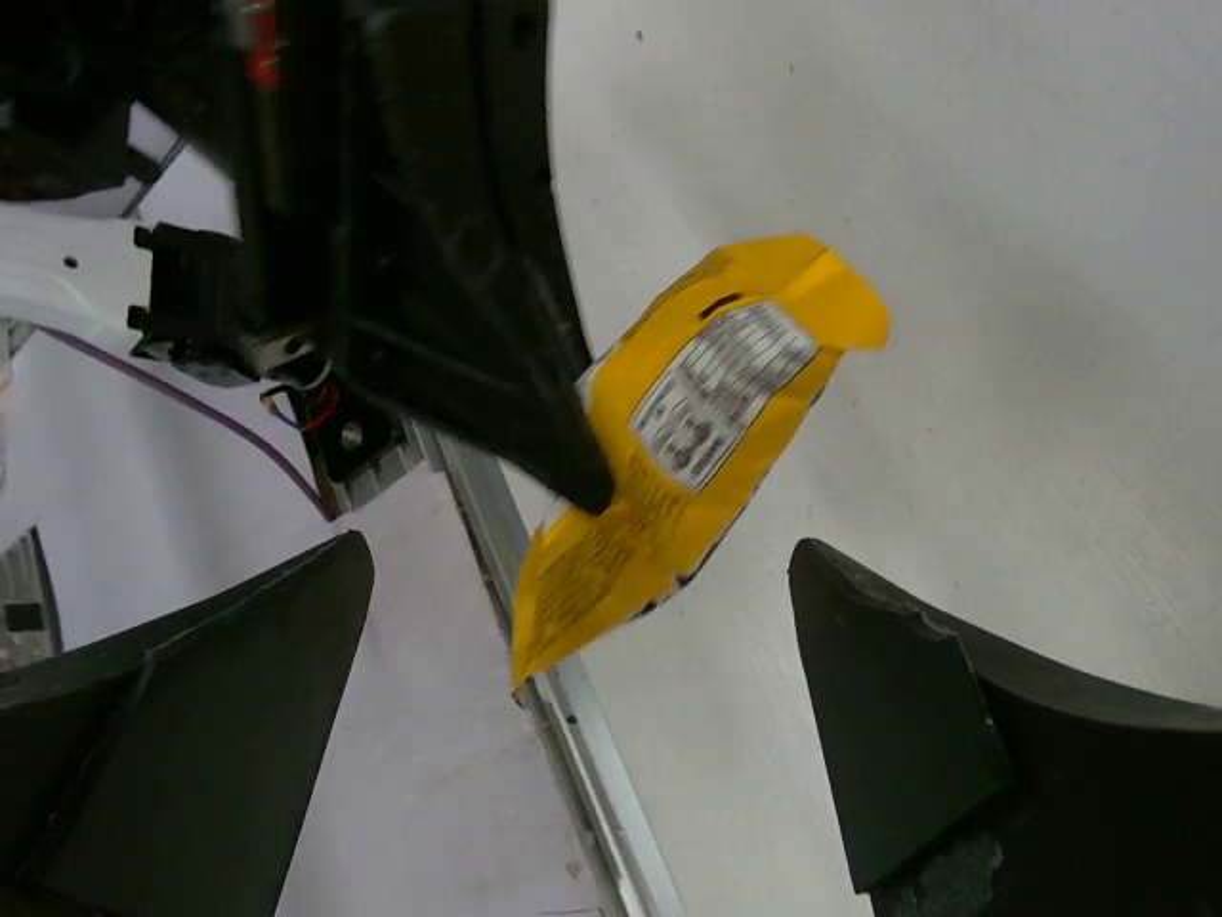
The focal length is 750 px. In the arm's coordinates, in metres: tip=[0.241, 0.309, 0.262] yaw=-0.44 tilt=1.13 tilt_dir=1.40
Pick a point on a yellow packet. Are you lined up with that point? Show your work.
Yellow packet: pixel (701, 392)
Going straight down, the gripper lands at: (650, 561)
Offset right in the image ≈ 0.022 m
Offset up in the image ≈ 0.033 m
Image right, in the arm's axes = (cos(yaw), sin(yaw)) = (cos(-0.44), sin(-0.44)) = (0.905, -0.426)
Image up, in the arm's axes = (-sin(yaw), cos(yaw)) = (0.426, 0.905)
Move = offset right · image right + offset up · image up = 0.022 · (0.905, -0.426) + 0.033 · (0.426, 0.905) = (0.034, 0.020) m
Target = tip + move = (0.241, 0.309) + (0.034, 0.020) = (0.275, 0.329) m
Length of the move = √(0.034² + 0.020²) = 0.039 m
Lined up (within 0.02 m)? 0.039 ≥ 0.02, so no
